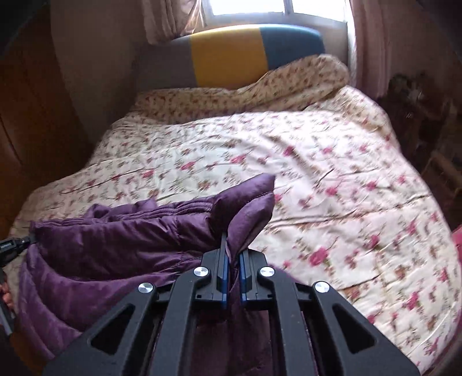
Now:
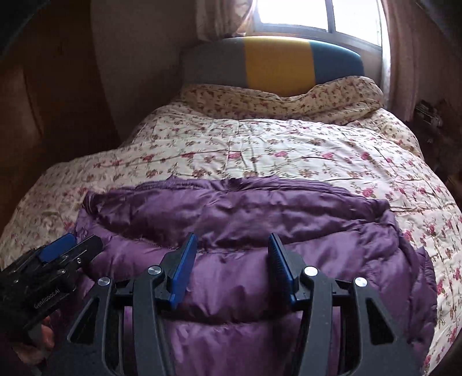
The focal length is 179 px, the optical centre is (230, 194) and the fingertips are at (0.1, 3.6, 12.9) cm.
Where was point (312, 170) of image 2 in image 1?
[212, 180]
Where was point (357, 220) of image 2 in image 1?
[186, 253]
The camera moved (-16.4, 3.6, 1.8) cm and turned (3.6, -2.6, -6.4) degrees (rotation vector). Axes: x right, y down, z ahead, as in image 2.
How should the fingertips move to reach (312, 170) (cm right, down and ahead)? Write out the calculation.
In image 1: (212, 180)
Lens distortion: too large to triangulate
Depth by eye ≈ 29.6 cm
Right of the camera ≈ 14.8 cm
Down from the camera ≈ -4.3 cm
Offset = (right, down, depth) - fingertips = (14.8, -4.3, 29.6) - (0.1, 3.6, 12.9) = (14.7, -7.9, 16.7) cm
If I closed now, would that point be between the fingertips? no
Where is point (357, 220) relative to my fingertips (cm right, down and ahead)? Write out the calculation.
In image 1: (186, 253)
Lens distortion: too large to triangulate
Depth by eye ≈ 14.4 cm
Right of the camera ≈ 12.8 cm
Down from the camera ≈ 2.6 cm
Offset = (right, down, depth) - fingertips = (12.8, 2.6, 14.4) - (0.1, 3.6, 12.9) = (12.7, -1.0, 1.5) cm
If I closed now, would that point be between the fingertips? no
